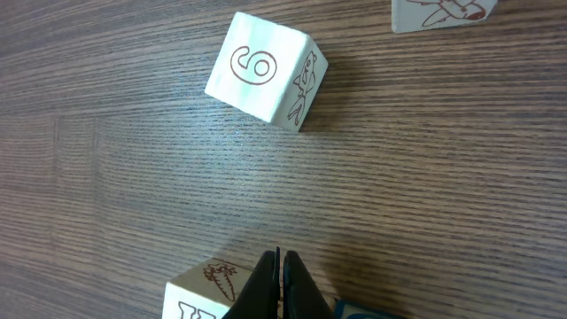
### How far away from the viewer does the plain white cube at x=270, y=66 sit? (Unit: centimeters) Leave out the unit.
9.2

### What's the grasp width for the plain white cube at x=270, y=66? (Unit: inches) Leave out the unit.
1.5

